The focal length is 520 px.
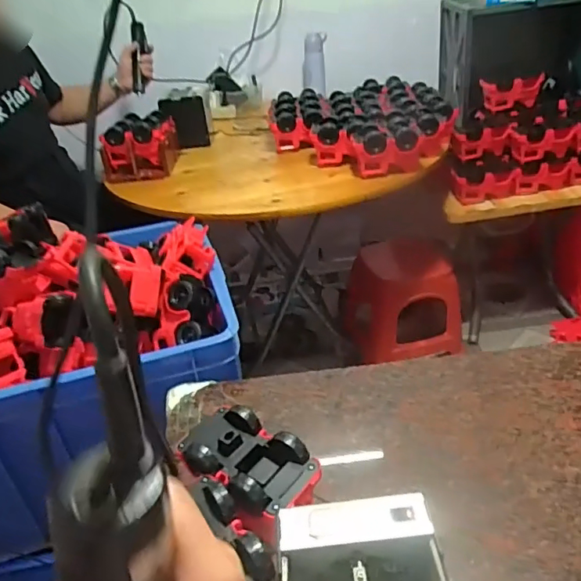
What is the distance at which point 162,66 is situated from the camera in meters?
1.999

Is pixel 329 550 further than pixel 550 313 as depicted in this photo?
No

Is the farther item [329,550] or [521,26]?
[521,26]

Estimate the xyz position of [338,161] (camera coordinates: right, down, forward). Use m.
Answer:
(0.119, -0.319, 1.301)

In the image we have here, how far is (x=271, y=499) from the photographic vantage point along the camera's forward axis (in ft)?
1.702

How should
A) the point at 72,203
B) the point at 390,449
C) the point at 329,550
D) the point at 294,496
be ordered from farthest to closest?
1. the point at 72,203
2. the point at 390,449
3. the point at 294,496
4. the point at 329,550

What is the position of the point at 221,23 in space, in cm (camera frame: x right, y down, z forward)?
(-27.5, -107.1, 210.8)

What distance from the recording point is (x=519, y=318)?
6.646 feet

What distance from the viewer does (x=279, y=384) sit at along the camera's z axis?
2.567ft

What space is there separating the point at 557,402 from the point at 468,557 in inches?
10.48

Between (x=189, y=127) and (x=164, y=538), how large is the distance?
1.445 meters

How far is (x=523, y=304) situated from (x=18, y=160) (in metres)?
1.779

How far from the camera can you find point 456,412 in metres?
0.700

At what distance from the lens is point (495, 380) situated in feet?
2.437

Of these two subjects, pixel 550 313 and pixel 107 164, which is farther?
pixel 550 313

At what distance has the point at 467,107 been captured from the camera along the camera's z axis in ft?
5.681

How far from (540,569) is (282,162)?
3.699ft

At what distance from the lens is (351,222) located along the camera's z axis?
2355 millimetres

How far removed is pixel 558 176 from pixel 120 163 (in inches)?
47.19

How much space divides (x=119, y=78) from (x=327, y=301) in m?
1.076

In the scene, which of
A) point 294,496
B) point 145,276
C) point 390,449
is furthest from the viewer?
point 145,276

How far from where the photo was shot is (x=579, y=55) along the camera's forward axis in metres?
1.793

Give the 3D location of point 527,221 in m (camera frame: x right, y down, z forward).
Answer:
(0.858, -0.251, 1.899)
